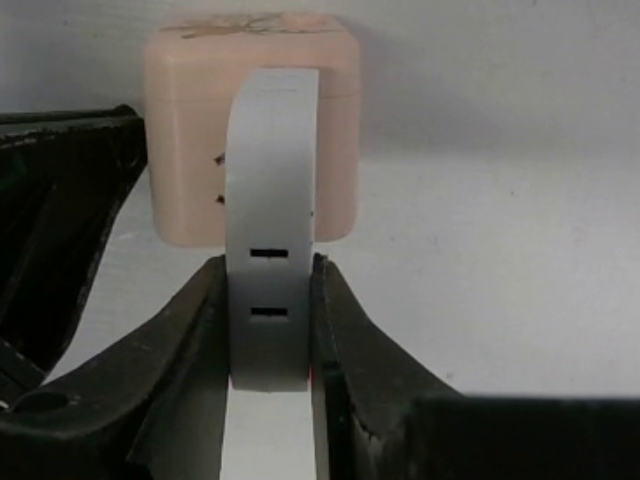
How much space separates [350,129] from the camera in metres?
0.178

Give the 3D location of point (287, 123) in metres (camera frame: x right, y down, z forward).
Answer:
(-0.006, -0.022, 0.129)

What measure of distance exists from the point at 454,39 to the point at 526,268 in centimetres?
9.5

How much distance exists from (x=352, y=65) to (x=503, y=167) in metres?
0.099

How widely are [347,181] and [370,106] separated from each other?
0.063 meters

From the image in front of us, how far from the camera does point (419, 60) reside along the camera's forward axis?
232mm

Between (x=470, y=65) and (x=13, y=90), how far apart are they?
0.502 feet

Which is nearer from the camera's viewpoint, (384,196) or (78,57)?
(78,57)

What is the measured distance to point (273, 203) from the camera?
5.06 inches

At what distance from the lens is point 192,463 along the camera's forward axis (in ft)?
0.208

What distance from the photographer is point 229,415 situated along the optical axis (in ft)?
0.302

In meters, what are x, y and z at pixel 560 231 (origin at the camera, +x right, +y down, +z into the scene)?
(0.091, -0.004, 0.266)

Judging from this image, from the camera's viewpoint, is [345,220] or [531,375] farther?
[531,375]

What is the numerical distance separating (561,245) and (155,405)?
0.222 m

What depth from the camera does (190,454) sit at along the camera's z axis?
62 mm

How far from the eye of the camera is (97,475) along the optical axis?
46 millimetres

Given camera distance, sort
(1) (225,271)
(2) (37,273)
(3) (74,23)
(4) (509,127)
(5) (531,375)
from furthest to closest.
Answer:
(5) (531,375)
(4) (509,127)
(3) (74,23)
(2) (37,273)
(1) (225,271)

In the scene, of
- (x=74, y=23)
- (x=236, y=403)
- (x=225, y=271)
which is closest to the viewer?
(x=236, y=403)

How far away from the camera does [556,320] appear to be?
28.3cm

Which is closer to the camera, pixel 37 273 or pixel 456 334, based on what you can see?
pixel 37 273

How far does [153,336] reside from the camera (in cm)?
10.1

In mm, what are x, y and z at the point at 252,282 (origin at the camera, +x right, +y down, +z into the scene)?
(-13, 8, 131)

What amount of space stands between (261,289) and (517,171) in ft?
0.497
